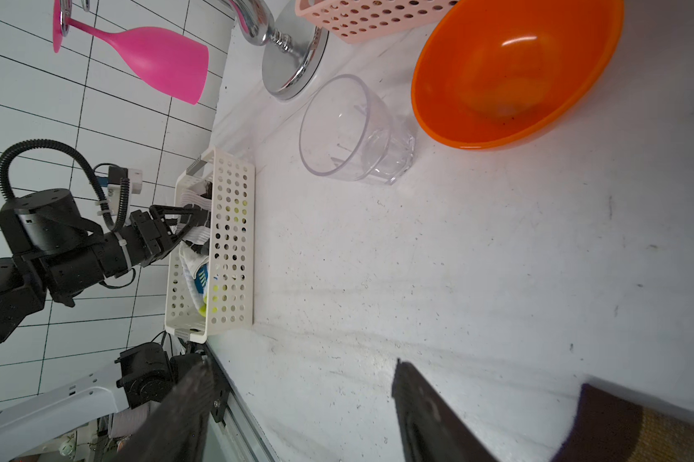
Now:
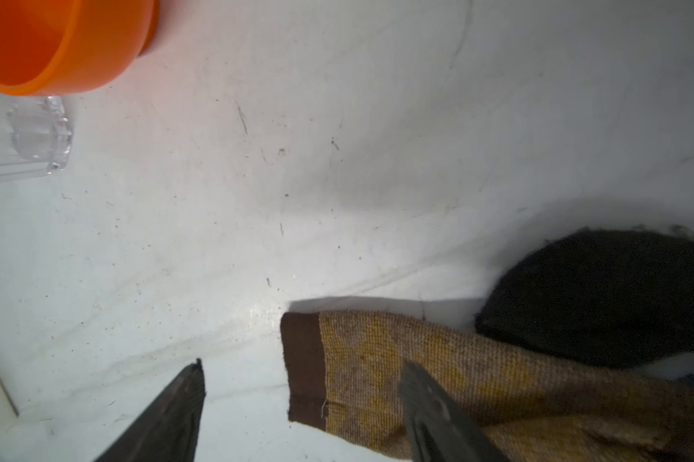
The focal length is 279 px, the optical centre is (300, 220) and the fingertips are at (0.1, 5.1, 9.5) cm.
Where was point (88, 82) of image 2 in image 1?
[495, 150]
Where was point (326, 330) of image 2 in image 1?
[652, 426]
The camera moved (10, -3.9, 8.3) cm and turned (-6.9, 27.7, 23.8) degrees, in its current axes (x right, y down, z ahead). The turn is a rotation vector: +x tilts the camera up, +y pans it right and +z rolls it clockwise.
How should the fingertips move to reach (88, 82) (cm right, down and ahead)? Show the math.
Match in image 1: (495, 150)
Lens distortion: small
Without the rotation = (495, 150) rotated by (6.9, -27.7, -23.8) degrees = (299, 88)
Disparity in x = 299 - 88 = 211 px
Pixels from centre = 299 - 300 = -1 px
Depth = (focal length × move right - pixels from centre × move ahead) / disparity = (279 × 10 - (-1) × 8.3) / 211 = (2790 - (-8.3)) / 211 = 2798.3 / 211 = 13.3 cm
Right of the camera ≈ -10.1 cm
Down from the camera ≈ -6.2 cm
Offset = (right, down, depth) - fingertips = (-10.1, -6.2, 13.3) - (0.1, 5.1, 9.5) = (-10.2, -11.3, 3.8) cm
Is that point where the fingertips would close? no
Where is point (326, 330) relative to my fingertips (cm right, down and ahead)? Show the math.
Match in image 1: (652, 426)
Lens distortion: small
Without the rotation = (652, 426) rotated by (6.9, -27.7, -23.8) degrees = (443, 244)
Disparity in x = 443 - 326 = 117 px
Pixels from centre = 443 - 300 = 143 px
Depth = (focal length × move right - pixels from centre × move ahead) / disparity = (279 × 10 - 143 × 8.3) / 117 = (2790 - 1186.9) / 117 = 1603.1 / 117 = 13.7 cm
Right of the camera ≈ 1.3 cm
Down from the camera ≈ 5.1 cm
Offset = (right, down, depth) - fingertips = (1.3, 5.1, 13.7) - (0.1, 5.1, 9.5) = (1.2, 0.0, 4.2) cm
Is that point where the fingertips would close? no
